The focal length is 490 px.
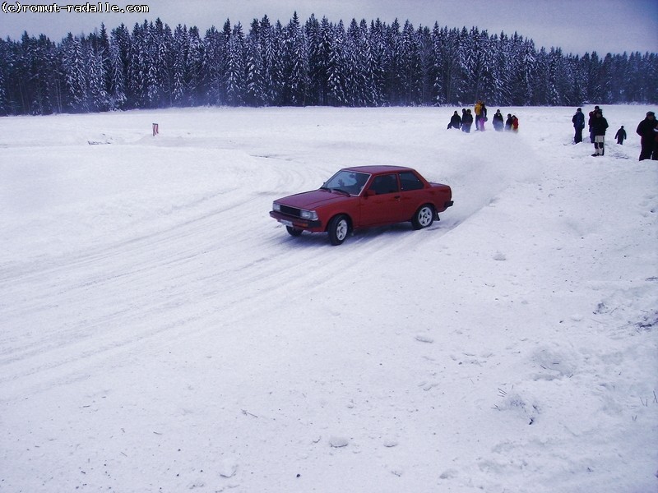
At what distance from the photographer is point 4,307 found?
24.3ft

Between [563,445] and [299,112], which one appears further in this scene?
[299,112]

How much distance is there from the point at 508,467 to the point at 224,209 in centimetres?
1184

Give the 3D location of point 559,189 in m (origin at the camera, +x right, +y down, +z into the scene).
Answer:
(6.75, -1.67, 14.28)

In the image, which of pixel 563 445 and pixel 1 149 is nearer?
pixel 563 445

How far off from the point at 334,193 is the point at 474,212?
446cm

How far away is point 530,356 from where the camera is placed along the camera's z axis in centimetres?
555

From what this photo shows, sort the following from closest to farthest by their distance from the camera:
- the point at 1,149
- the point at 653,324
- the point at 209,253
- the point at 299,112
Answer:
the point at 653,324, the point at 209,253, the point at 1,149, the point at 299,112

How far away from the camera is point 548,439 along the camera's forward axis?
13.5 ft

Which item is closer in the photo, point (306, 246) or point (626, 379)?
point (626, 379)

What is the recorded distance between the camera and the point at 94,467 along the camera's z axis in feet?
13.5

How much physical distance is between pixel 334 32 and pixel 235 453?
81.7 meters

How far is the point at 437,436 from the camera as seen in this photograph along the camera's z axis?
4.49 meters

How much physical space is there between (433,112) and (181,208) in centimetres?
5346

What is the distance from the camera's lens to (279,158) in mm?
27422

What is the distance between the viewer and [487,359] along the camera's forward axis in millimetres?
5770

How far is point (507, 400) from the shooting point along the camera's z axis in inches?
184

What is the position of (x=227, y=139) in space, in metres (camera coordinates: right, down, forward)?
(-7.89, -8.34, 37.94)

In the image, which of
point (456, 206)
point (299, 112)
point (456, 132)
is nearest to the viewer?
point (456, 206)

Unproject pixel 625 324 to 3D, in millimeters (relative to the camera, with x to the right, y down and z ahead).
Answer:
(3525, 924, 5805)

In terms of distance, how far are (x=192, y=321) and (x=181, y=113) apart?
68.3m

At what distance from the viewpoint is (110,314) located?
7.16m

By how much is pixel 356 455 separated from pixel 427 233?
797 cm
